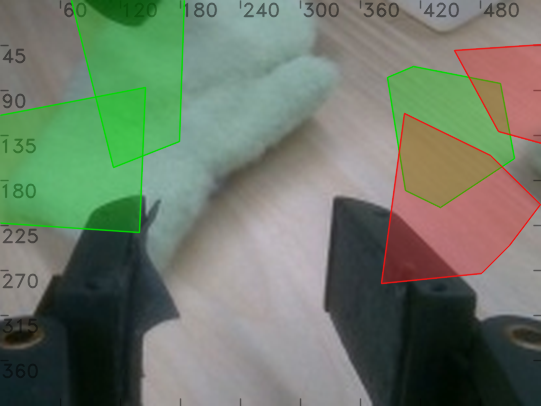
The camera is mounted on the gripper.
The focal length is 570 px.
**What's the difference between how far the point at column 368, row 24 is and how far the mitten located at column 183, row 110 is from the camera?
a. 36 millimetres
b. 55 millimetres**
b

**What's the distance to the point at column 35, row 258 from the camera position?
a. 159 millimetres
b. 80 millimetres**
a

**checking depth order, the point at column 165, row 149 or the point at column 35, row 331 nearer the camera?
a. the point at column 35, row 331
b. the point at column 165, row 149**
a

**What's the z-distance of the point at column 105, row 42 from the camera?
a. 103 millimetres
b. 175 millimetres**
b

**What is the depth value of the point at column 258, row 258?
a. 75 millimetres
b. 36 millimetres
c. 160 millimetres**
c

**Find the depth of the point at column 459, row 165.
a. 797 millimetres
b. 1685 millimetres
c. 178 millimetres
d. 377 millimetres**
c

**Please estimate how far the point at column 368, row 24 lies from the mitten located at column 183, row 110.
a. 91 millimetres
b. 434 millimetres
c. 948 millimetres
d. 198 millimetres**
a

